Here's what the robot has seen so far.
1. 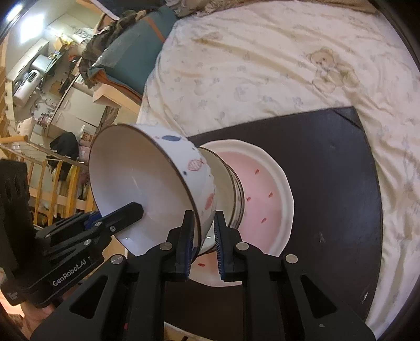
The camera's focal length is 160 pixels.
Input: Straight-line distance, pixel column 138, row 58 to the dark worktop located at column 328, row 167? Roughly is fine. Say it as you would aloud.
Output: Sixty-six centimetres
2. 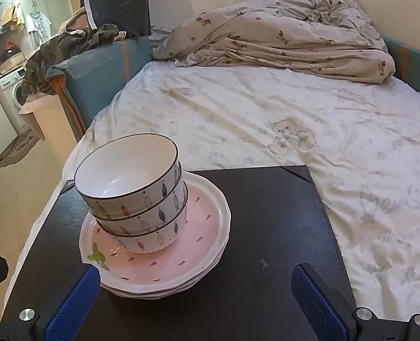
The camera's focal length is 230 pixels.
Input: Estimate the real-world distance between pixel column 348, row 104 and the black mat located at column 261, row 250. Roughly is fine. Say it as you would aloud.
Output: Fifty-six centimetres
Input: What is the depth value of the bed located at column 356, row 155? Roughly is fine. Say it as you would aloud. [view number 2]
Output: Forty centimetres
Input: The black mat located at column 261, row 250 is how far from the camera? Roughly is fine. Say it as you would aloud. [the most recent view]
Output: Twenty-eight centimetres
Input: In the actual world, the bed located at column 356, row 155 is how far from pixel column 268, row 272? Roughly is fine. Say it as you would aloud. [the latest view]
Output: Thirty-one centimetres
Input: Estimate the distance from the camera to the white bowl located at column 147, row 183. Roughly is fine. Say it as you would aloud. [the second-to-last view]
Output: Fourteen centimetres
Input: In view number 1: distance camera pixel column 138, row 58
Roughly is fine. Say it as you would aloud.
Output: Forty-six centimetres
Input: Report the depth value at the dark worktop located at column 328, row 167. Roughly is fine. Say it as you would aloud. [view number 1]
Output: Eighteen centimetres
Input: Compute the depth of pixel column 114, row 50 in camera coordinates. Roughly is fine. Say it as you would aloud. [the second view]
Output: Seventy-eight centimetres
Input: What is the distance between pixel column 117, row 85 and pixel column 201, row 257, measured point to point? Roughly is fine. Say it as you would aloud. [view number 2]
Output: Eighty-one centimetres
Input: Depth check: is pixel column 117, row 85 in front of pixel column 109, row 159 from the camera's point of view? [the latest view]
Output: No
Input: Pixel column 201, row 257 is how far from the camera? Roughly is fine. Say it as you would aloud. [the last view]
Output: Twenty-five centimetres
